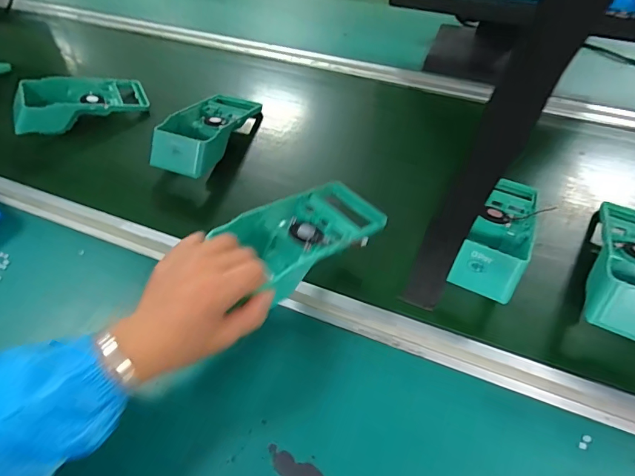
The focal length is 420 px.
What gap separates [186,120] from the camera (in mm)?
589

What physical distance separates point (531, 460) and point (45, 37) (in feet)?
3.680

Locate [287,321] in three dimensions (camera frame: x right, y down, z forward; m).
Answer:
(-0.031, 0.084, 0.416)

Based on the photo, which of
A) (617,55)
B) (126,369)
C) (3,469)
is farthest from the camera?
(617,55)

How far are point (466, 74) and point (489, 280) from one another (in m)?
0.505

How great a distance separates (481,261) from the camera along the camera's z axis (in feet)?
1.370

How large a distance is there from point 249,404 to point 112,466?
4.68 inches

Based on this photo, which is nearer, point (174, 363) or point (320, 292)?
point (174, 363)

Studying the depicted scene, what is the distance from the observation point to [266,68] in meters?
0.854

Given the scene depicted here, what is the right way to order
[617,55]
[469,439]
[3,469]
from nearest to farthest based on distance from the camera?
1. [3,469]
2. [469,439]
3. [617,55]

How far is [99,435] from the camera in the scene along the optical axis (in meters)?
0.282

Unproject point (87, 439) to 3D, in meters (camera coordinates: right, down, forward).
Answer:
(-0.157, 0.138, 0.271)

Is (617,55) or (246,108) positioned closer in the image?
(246,108)

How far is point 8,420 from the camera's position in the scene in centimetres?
24.3

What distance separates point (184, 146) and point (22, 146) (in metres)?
0.255

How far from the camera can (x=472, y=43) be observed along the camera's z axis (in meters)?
0.765

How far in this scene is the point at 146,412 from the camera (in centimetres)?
34.7

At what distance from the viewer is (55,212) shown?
1.587 ft

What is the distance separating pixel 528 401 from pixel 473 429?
57mm

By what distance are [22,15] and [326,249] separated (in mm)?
905

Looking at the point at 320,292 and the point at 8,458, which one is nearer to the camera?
the point at 8,458

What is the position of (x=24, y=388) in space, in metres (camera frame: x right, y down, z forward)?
(-0.187, 0.096, 0.251)

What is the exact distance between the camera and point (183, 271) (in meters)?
0.315
